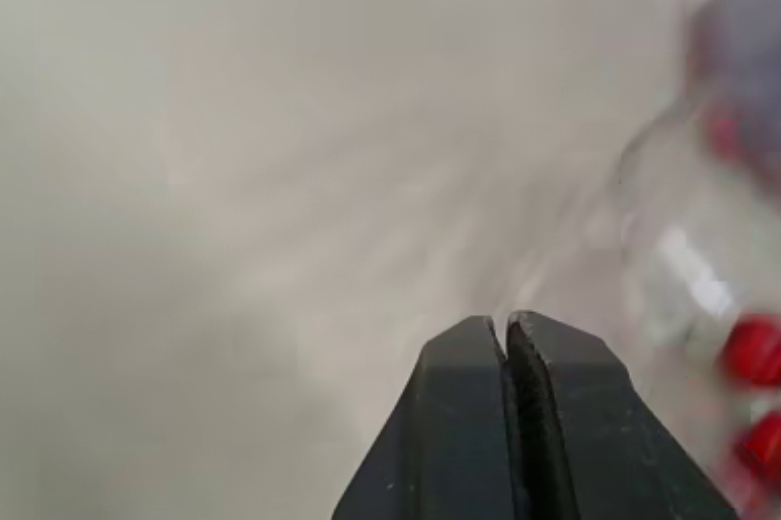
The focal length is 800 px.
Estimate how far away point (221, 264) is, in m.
0.22
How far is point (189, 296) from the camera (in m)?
0.21
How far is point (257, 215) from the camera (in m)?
0.24
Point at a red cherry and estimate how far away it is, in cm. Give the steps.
Position in the image: (761, 357)
Edges: (760, 314), (760, 387)
Size in the image = 387 - 314 = 73 px
True size ≈ 2.9 cm
Depth = focal length · true size / size in the image = 800 · 2.9 / 73 = 31.8 cm
